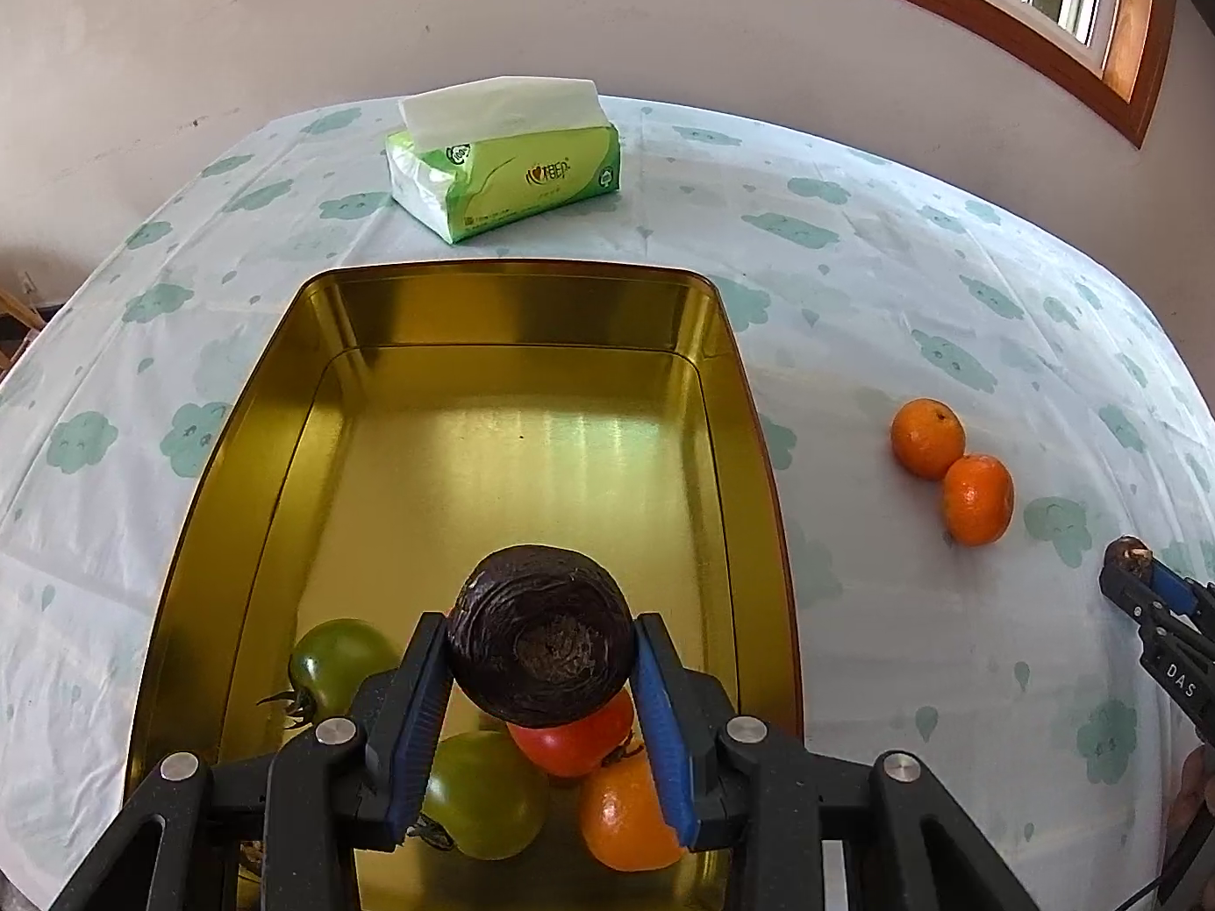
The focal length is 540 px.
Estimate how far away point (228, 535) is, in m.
0.165
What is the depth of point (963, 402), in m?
0.234
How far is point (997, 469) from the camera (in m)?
0.167
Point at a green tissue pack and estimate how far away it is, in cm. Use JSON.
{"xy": [465, 184], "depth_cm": 27.4}
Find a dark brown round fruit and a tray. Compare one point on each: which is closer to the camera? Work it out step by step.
Dark brown round fruit: at (538, 623), depth ≈ 10.0 cm
Tray: at (425, 418), depth ≈ 22.5 cm
Comparison: 10.0 < 22.5
Closer: dark brown round fruit
